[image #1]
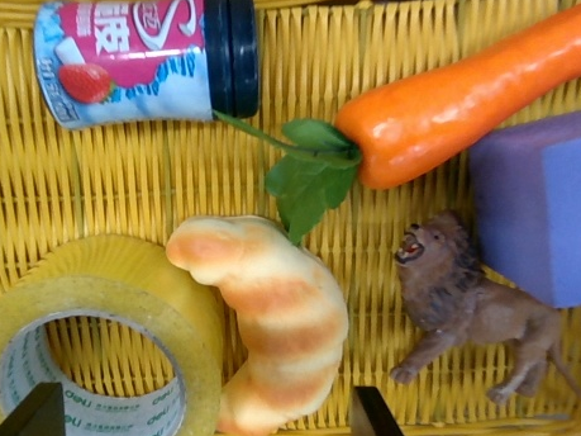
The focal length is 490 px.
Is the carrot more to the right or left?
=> right
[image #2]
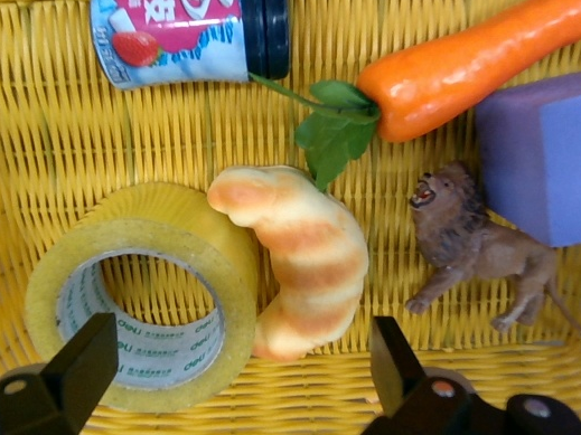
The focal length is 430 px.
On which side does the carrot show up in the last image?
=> right
